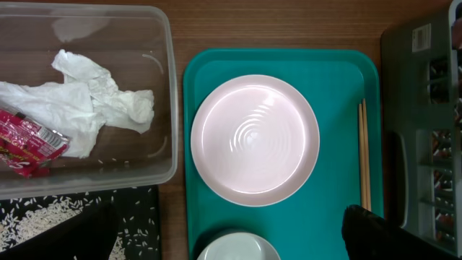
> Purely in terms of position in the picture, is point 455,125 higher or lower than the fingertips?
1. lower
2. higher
2. higher
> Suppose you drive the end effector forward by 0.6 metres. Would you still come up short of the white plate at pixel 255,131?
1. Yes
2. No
2. No
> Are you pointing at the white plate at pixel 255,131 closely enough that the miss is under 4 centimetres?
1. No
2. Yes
1. No
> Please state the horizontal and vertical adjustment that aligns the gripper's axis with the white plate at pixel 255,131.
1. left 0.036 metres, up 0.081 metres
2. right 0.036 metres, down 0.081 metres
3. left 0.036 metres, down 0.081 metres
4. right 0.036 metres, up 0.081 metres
2. right 0.036 metres, down 0.081 metres
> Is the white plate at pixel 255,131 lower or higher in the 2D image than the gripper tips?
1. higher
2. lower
1. higher
